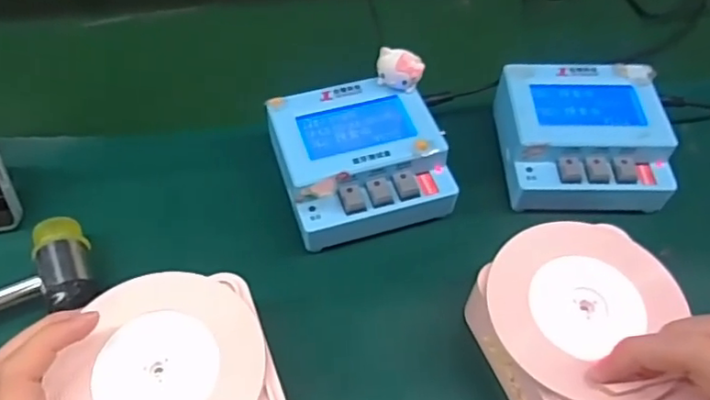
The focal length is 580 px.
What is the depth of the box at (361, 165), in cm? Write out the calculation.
Edge pixels: (282, 178), (445, 133)
Physical size ≈ 11.2 cm
Size in the image = √((445 − 282)² + (178 − 133)²) = 169 px
Distance from the camera = focal length × physical size ÷ size in the image = 580 × 11.2 ÷ 169 = 38.4 cm
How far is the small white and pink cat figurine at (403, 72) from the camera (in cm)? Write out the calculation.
Edge pixels: (376, 62), (423, 75)
Physical size ≈ 3.2 cm
Size in the image = √((423 − 376)² + (75 − 62)²) = 49 px
Distance from the camera = focal length × physical size ÷ size in the image = 580 × 3.2 ÷ 49 = 37.9 cm
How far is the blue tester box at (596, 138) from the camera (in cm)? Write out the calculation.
Edge pixels: (497, 138), (677, 138)
Physical size ≈ 12.3 cm
Size in the image = 677 − 497 = 180 px
Distance from the camera = focal length × physical size ÷ size in the image = 580 × 12.3 ÷ 180 = 39.6 cm
